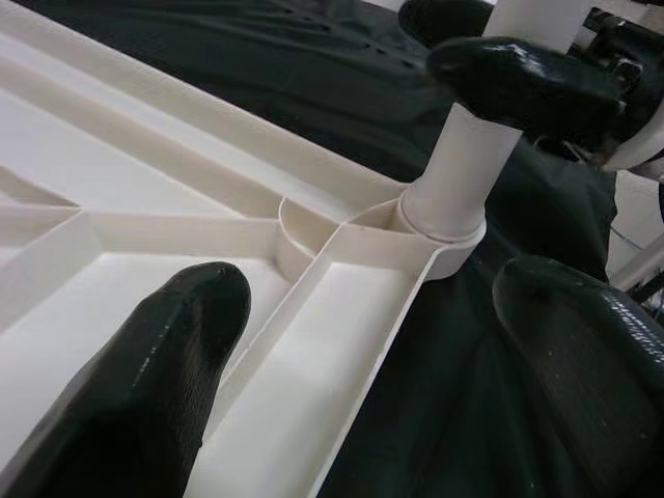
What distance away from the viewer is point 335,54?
0.378 meters

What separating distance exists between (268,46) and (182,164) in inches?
7.96

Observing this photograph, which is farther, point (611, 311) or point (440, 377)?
point (440, 377)

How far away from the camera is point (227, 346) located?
85mm

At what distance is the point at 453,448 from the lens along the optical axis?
16.6 cm

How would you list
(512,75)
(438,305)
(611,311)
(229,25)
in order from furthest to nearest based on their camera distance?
(229,25), (438,305), (512,75), (611,311)

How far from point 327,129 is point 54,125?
0.527ft

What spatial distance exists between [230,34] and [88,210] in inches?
10.77

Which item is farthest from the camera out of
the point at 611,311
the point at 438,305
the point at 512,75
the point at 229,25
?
the point at 229,25

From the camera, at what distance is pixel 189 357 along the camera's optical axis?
0.068 metres

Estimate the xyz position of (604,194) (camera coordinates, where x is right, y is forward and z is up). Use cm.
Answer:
(19.6, 30.6, 3.9)

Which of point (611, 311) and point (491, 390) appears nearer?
point (611, 311)

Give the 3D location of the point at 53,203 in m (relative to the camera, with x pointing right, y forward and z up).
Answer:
(-0.122, 0.181, 0.019)

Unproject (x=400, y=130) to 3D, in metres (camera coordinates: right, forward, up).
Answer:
(0.046, 0.299, 0.084)

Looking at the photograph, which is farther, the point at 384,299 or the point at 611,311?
the point at 384,299

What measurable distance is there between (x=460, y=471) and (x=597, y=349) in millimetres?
117

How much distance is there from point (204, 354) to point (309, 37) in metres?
0.388

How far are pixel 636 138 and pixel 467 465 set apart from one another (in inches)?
5.55

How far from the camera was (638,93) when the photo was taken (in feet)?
0.507

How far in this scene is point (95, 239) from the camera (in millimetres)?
177

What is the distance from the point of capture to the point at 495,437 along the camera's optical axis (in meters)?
0.172

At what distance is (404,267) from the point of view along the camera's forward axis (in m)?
0.229

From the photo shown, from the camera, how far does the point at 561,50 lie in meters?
0.165
